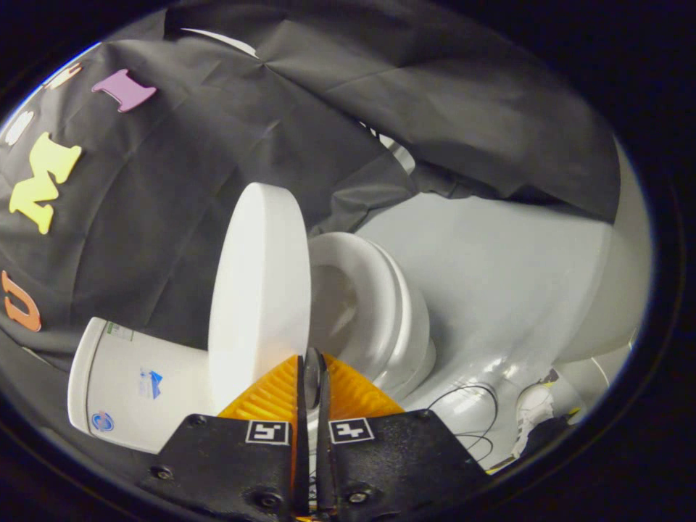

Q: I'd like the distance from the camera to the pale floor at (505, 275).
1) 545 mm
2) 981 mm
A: 1
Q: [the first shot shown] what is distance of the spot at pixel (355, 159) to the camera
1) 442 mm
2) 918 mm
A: 2
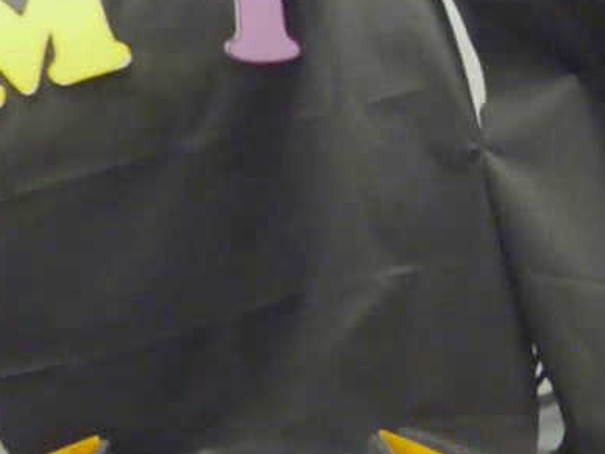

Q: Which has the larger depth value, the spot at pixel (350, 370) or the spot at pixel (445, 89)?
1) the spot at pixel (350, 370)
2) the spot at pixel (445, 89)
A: 1
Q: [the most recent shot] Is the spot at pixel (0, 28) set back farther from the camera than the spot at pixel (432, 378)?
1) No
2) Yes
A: 1
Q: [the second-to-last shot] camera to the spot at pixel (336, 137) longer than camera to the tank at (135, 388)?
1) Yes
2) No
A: 1
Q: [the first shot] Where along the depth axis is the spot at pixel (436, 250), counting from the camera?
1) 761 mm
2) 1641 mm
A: 1
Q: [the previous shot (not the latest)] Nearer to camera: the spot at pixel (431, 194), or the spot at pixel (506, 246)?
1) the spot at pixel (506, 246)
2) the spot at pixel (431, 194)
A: 1
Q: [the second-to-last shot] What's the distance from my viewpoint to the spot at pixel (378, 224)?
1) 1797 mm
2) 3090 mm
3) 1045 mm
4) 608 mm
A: 3
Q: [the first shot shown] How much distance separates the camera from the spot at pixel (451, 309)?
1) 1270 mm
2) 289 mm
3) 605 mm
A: 3
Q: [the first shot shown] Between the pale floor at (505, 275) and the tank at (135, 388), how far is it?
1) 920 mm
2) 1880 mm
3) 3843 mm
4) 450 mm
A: 1
